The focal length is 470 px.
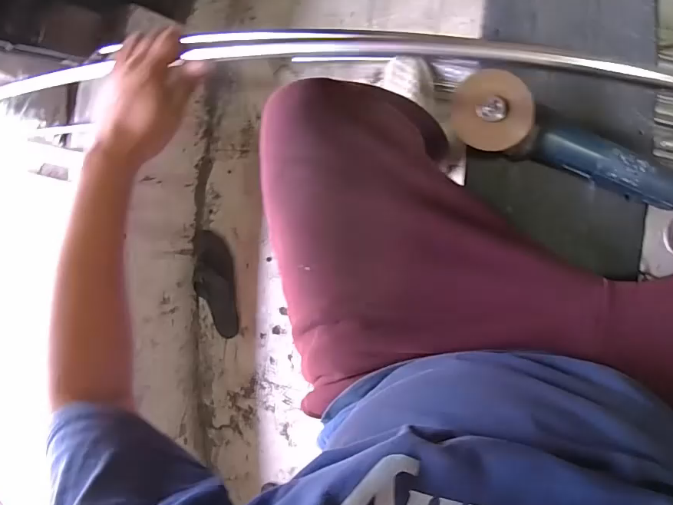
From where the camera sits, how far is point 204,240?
1.293 meters

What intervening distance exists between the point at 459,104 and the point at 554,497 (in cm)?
41.9

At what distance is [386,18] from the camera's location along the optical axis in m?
1.034

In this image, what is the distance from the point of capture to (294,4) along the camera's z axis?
3.758 ft

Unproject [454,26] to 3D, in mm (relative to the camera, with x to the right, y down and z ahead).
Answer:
(248, -523, 976)

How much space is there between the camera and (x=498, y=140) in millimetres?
498

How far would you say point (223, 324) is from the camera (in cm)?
129.8

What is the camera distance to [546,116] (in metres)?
0.561

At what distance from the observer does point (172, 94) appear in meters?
0.433

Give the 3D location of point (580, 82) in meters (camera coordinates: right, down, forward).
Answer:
(0.311, -0.232, 0.536)

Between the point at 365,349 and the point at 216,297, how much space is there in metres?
0.915

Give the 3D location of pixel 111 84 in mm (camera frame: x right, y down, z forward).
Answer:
(-245, -172, 436)

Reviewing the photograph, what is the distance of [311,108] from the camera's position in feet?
1.614

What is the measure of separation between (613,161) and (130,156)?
518mm

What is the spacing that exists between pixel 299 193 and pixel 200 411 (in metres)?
1.086

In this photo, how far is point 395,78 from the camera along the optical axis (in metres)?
0.988
